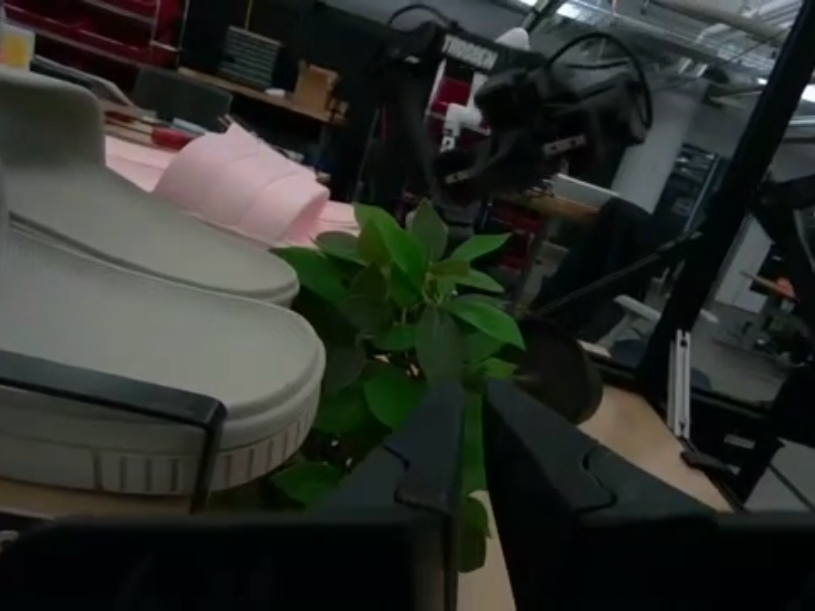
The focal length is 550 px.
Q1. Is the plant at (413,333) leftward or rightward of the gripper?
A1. Left.

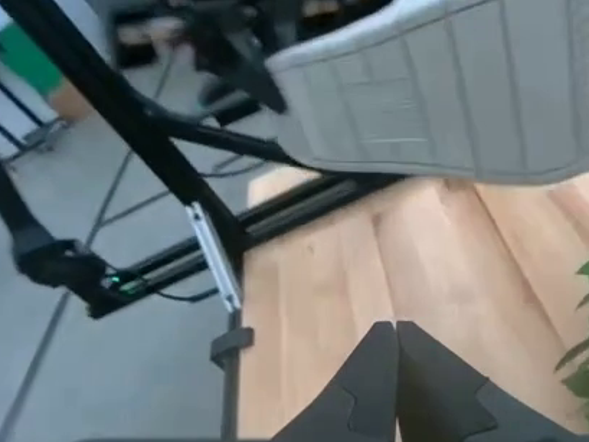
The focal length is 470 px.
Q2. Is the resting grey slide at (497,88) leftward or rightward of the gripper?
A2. Right.

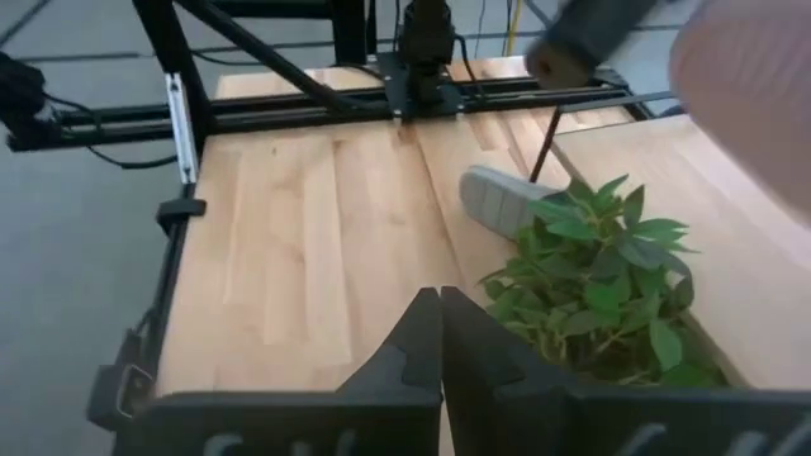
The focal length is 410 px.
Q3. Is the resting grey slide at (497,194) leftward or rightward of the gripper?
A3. Right.

